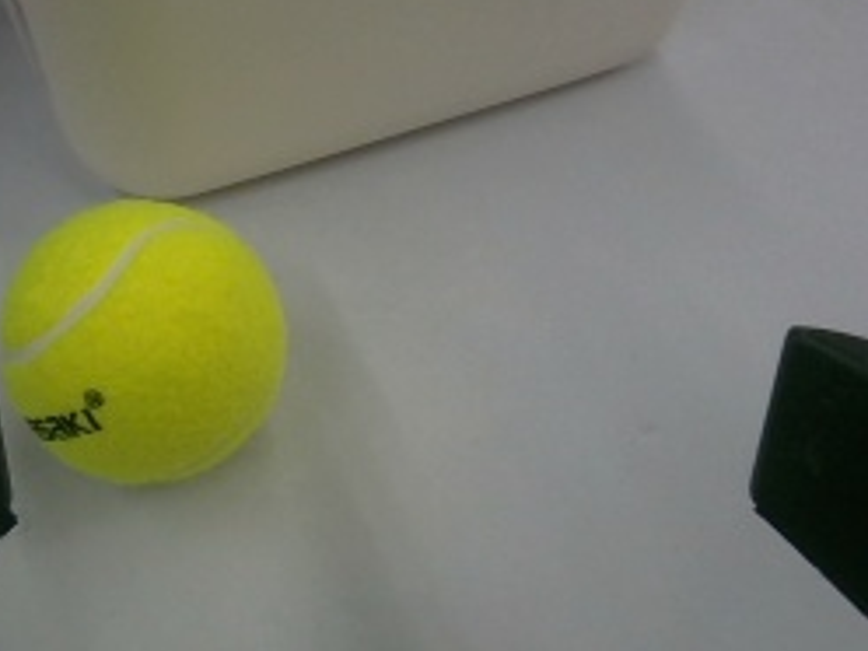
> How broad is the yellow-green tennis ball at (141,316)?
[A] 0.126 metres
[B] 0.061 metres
B
